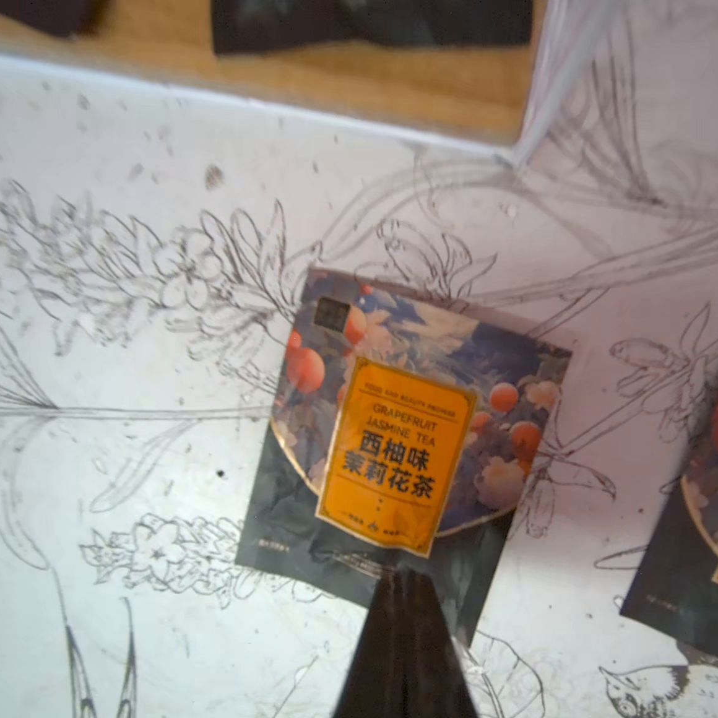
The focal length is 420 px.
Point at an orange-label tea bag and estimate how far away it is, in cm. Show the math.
Pixel: (402, 429)
Opposite edges: (367, 540), (417, 375)
Size in the image = √((417 − 367)² + (540 − 375)²) = 172 px
Real size ≈ 5.0 cm
Distance = focal length × real size / size in the image = 420 × 5.0 / 172 = 12.2 cm
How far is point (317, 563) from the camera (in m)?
0.13
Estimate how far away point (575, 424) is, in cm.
12.8
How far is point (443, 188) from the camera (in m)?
0.12
